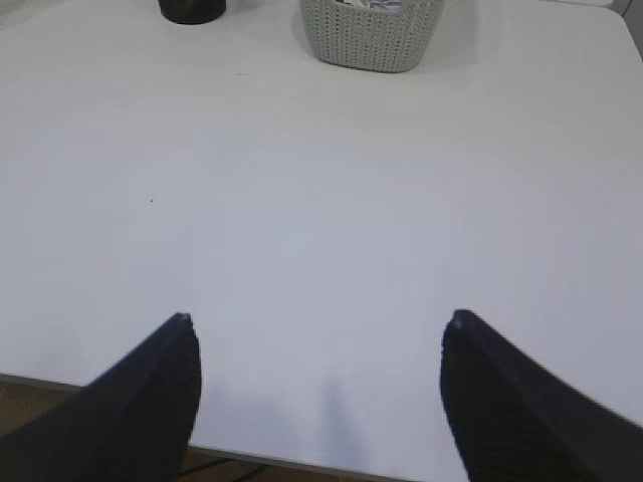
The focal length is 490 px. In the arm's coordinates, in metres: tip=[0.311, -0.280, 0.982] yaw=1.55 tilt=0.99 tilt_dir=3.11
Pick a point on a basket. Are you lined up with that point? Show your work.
Basket: at (374, 40)
Spot straight below the gripper: (304, 449)
Error right in the picture ≈ 0.068 m
Error up in the picture ≈ 0.377 m
Picture right, in the arm's axes = (cos(yaw), sin(yaw)) = (cos(1.55), sin(1.55)) = (0.021, 1.000)
Picture up, in the arm's axes = (-sin(yaw), cos(yaw)) = (-1.000, 0.021)
Move = error right * picture right + error up * picture up = 0.068 * (0.021, 1.000) + 0.377 * (-1.000, 0.021) = (-0.376, 0.076) m
New position = tip + move = (0.311, -0.280) + (-0.376, 0.076) = (-0.065, -0.204) m
Length of the move = sqrt((-0.376)^2 + 0.076^2) = 0.384 m
Lined up (within 0.02 m)? 0.384 >= 0.02, so no
